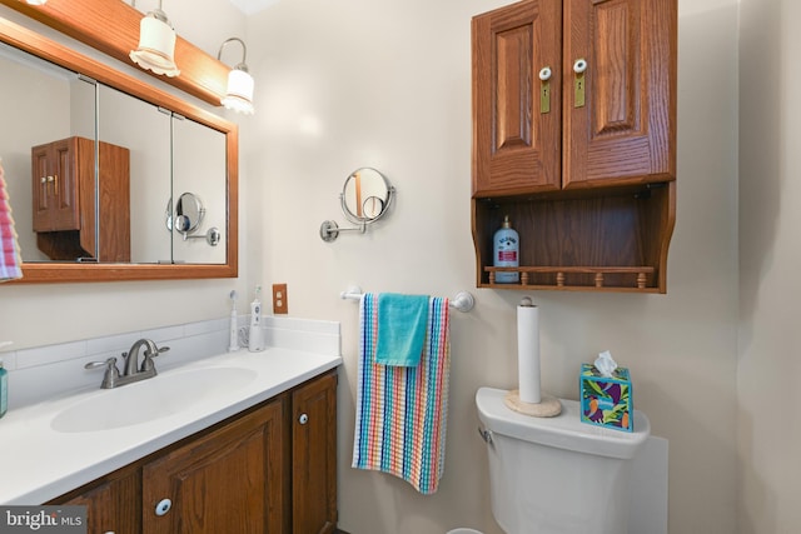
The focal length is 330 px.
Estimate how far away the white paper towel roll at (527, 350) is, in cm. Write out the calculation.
Edge pixels: (527, 297), (530, 403)
True span ≈ 32.1 cm
Span in pixels = sqrt((530 - 527)^2 + (403 - 297)^2) = 106 px
Distance = focal length * true span / span in pixels = 330 * 32.1 / 106 = 99.9 cm
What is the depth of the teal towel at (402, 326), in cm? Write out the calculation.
Edge pixels: (402, 293), (402, 367)
True span ≈ 27.3 cm
Span in pixels = 367 - 293 = 74 px
Distance = focal length * true span / span in pixels = 330 * 27.3 / 74 = 121.7 cm
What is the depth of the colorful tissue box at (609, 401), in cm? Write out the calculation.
Edge pixels: (617, 367), (617, 429)
True span ≈ 16.8 cm
Span in pixels = 429 - 367 = 62 px
Distance = focal length * true span / span in pixels = 330 * 16.8 / 62 = 89.4 cm
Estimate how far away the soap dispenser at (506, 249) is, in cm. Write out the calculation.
Edge pixels: (506, 215), (506, 283)
True span ≈ 22.2 cm
Span in pixels = 283 - 215 = 68 px
Distance = focal length * true span / span in pixels = 330 * 22.2 / 68 = 107.7 cm
